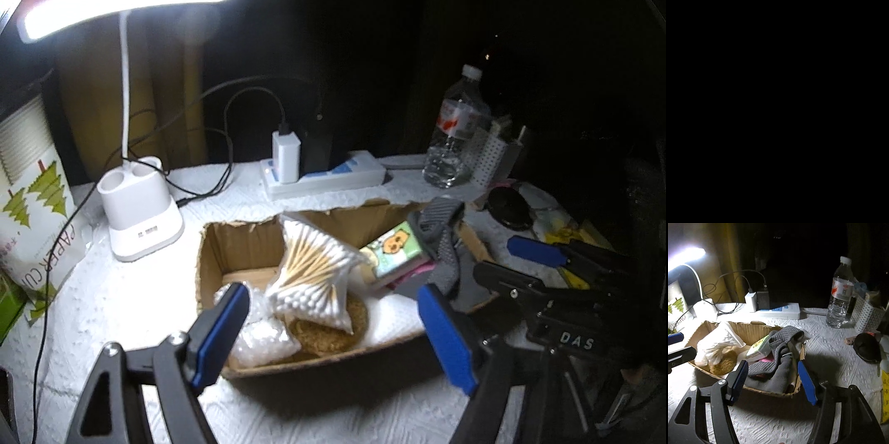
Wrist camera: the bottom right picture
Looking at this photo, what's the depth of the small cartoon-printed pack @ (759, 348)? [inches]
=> about 7.1 inches
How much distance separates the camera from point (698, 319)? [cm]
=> about 34.2 centimetres
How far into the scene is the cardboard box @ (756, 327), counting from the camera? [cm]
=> about 22.3 centimetres
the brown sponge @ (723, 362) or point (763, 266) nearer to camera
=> the brown sponge @ (723, 362)
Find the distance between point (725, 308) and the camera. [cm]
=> about 40.3 centimetres
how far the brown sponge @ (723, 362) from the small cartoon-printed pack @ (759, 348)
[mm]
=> about 86 millimetres
